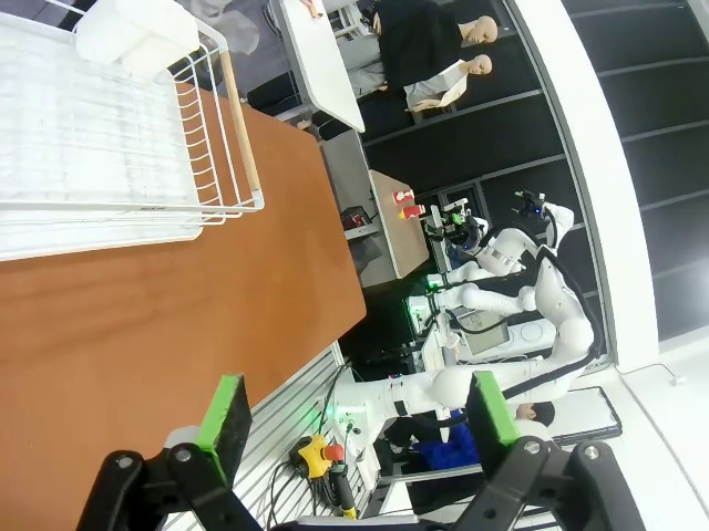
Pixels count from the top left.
> If I drew a straight line from the rack near 101,133 to the point at 659,102, how long would it be? Use metres.
5.32
> Which of the point at 325,257 and the rack near 101,133 is at the front, depth-wise?
rack near 101,133
> Which would the camera see as farther away: the point at 379,175 or the point at 659,102?
point at 659,102
> What's the spatial distance between the point at 577,32 and the point at 455,129? Use metres.
2.05
> For this image, determine the depth of the point at 455,129. Use metres.
4.47
> Is the point at 649,241 nearer than 2.5 m to the camera or not? Reply YES or NO.
NO
